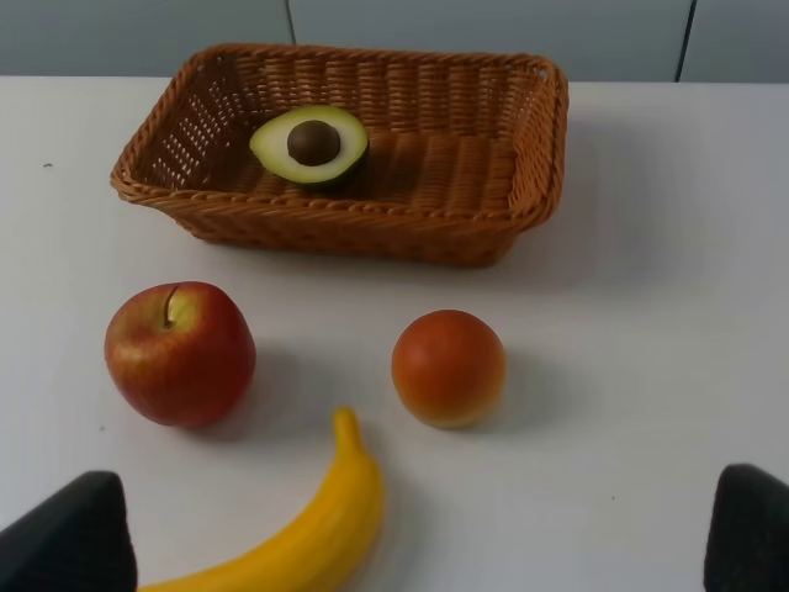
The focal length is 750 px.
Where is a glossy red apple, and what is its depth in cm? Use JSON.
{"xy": [181, 354], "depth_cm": 39.4}
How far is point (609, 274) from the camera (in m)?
0.51
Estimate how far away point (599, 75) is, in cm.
87.0
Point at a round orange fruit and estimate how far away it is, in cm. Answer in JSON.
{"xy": [450, 366], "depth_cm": 40.3}
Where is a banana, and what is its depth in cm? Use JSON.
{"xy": [302, 529], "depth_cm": 35.9}
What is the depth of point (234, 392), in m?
0.42
